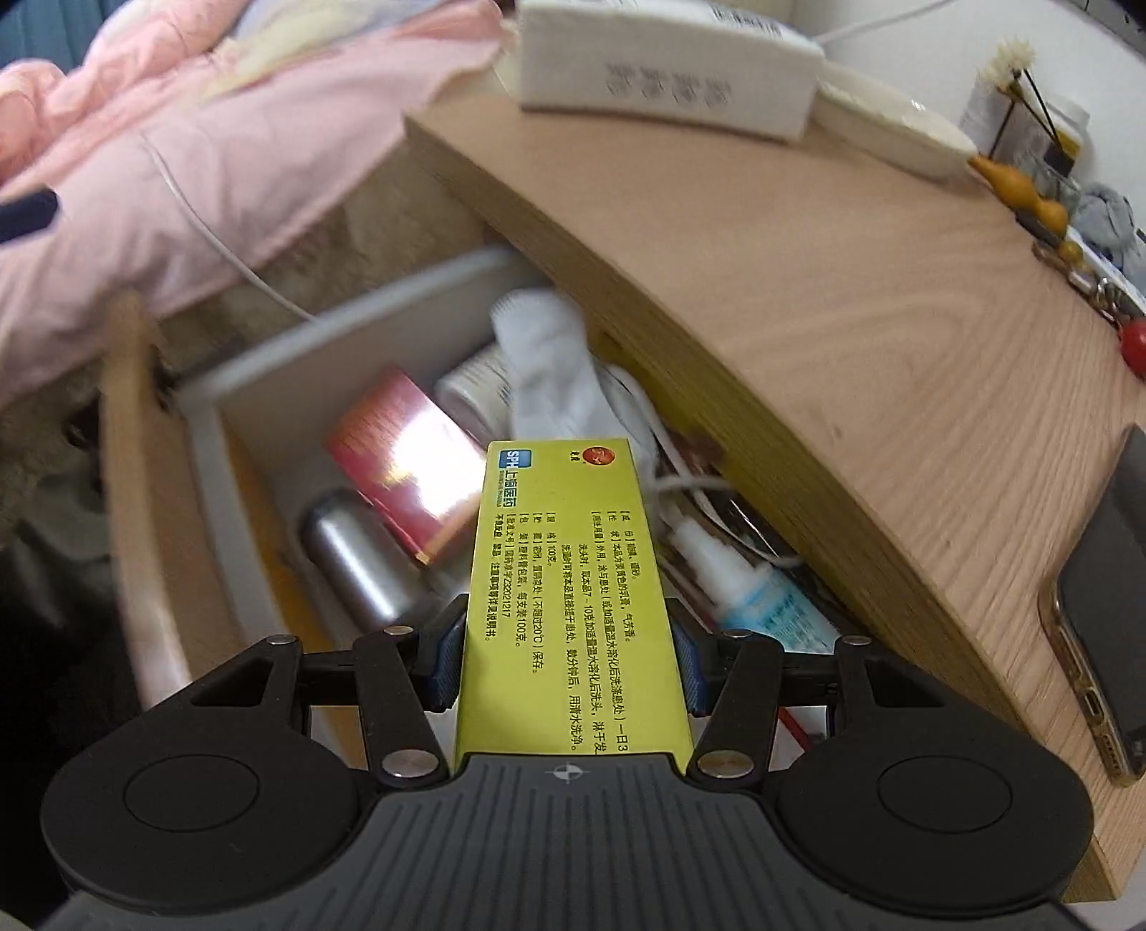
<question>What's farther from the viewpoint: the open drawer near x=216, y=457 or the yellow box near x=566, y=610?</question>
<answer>the open drawer</answer>
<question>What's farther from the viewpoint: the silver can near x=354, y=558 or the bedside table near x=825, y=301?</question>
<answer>the silver can</answer>
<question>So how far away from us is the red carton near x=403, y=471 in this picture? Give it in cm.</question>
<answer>about 23.3cm</answer>
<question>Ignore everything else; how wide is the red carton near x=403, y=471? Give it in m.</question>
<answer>about 0.054m</answer>
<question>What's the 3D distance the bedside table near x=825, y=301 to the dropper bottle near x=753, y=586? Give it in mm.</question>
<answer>about 121mm</answer>
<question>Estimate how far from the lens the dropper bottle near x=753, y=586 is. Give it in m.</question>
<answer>about 0.216m</answer>
